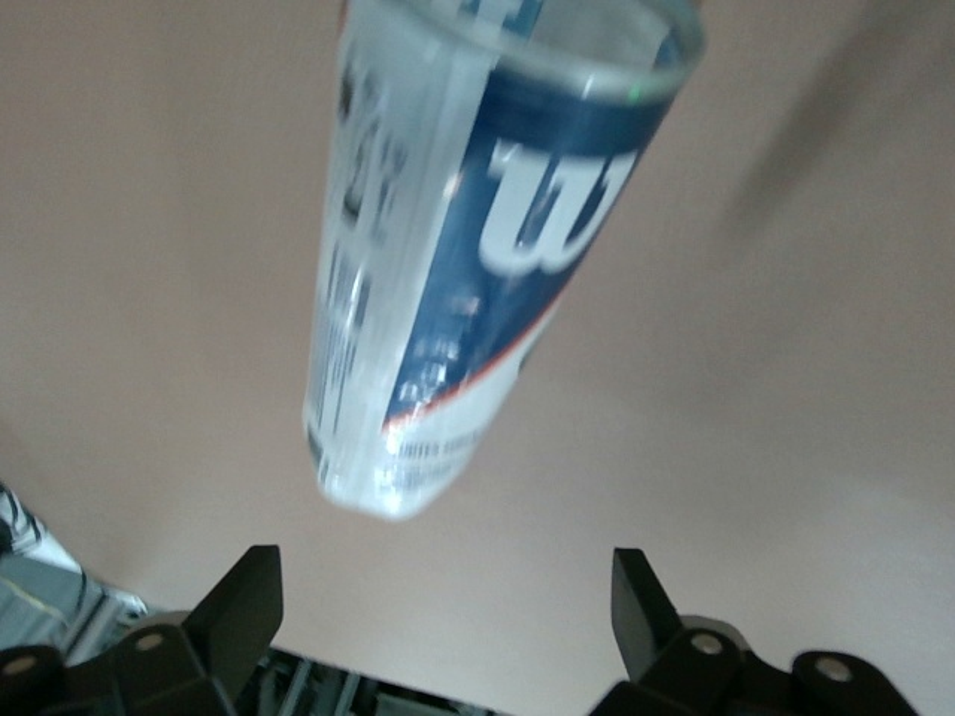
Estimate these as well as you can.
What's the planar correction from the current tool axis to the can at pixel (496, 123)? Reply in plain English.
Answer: Translate 13 millimetres right and 109 millimetres up.
